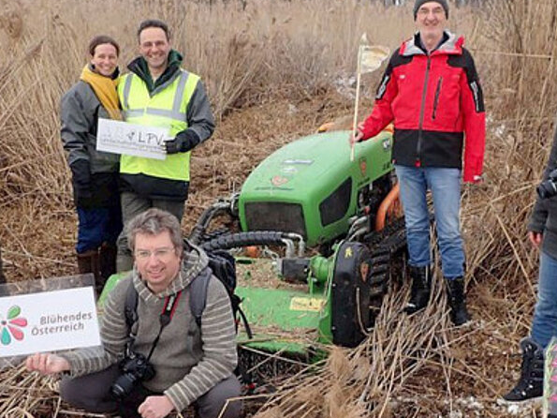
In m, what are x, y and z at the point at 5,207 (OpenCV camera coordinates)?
(-2.05, 0.00, 5.70)

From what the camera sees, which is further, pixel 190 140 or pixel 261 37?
pixel 261 37

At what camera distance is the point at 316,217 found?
151 inches

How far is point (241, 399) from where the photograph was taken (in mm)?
2755

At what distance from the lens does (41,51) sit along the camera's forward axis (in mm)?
5679

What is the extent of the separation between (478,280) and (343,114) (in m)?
4.21

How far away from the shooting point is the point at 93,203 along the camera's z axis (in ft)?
13.6

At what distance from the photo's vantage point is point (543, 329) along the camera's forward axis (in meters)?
3.06

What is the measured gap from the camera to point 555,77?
3.97 m

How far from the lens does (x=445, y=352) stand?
3.34 meters

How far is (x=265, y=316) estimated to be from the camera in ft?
10.5

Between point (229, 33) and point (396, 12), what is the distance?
407cm

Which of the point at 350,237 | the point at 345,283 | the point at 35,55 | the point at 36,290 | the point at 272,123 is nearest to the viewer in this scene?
the point at 36,290

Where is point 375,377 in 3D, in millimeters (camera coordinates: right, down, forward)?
(402, 692, 3010)

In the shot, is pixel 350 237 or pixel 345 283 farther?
pixel 350 237

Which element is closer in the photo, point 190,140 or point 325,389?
point 325,389

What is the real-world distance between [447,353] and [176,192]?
5.45 ft

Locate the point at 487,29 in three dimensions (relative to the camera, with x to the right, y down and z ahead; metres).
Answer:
(1.31, -1.12, 4.68)

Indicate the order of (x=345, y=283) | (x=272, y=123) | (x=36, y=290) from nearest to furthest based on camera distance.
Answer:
(x=36, y=290), (x=345, y=283), (x=272, y=123)

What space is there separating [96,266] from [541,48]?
2747 mm

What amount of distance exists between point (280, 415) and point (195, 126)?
1.83m

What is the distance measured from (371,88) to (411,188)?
5604 millimetres

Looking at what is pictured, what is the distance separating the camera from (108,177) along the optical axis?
412 centimetres
